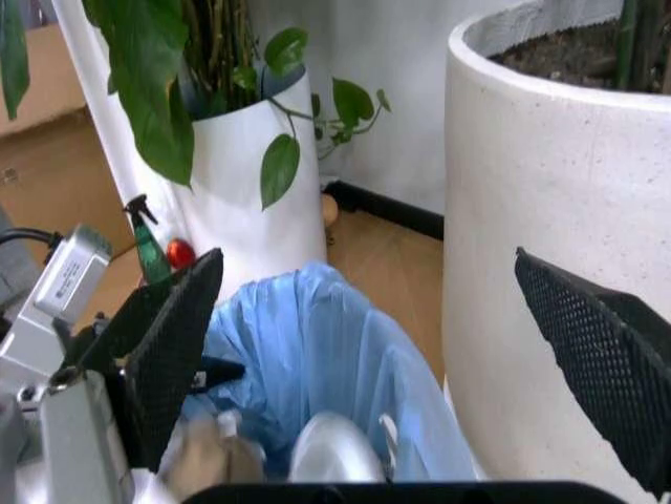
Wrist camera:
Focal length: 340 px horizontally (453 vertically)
Operator: Which object has the greater depth, the spot at (143, 35) or the spot at (301, 215)?
Robot: the spot at (301, 215)
Operator: Looking at this photo, would you say the spot at (564, 287) is nearer to the camera than the spot at (510, 189)?
Robot: yes
Operator: Could you figure out which of the spot at (517, 463) and the spot at (354, 51) is farther away?
Robot: the spot at (354, 51)
